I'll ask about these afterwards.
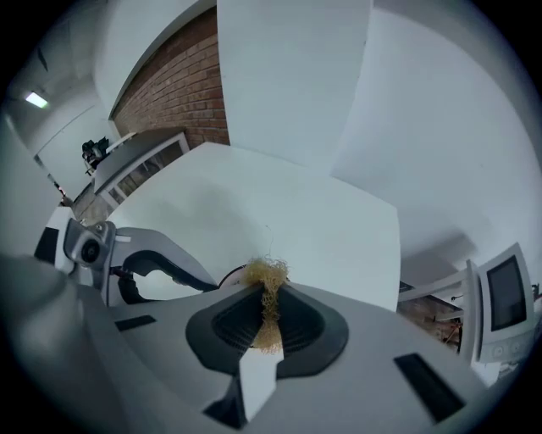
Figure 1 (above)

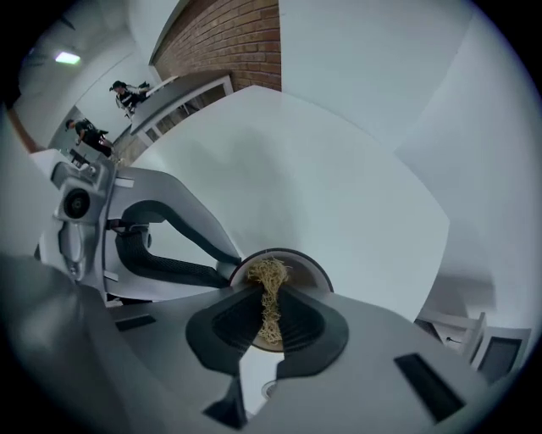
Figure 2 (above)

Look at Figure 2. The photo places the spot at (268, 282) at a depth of ninety-six millimetres.
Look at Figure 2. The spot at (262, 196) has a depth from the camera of two hundred seventeen millimetres.
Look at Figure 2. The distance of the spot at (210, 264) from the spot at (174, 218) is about one hundred thirty-three millimetres.
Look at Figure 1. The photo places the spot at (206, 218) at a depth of two hundred seventy-two millimetres.
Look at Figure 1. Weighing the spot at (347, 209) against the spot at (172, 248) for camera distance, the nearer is the spot at (172, 248).
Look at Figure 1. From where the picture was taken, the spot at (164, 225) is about two hundred fifty-six millimetres away.
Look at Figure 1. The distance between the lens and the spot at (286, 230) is two hundred sixty-two millimetres.
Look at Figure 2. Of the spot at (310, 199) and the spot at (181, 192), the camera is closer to the spot at (181, 192).
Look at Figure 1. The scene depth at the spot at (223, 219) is two hundred seventy-two millimetres.
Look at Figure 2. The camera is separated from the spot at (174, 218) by seventy-five millimetres.
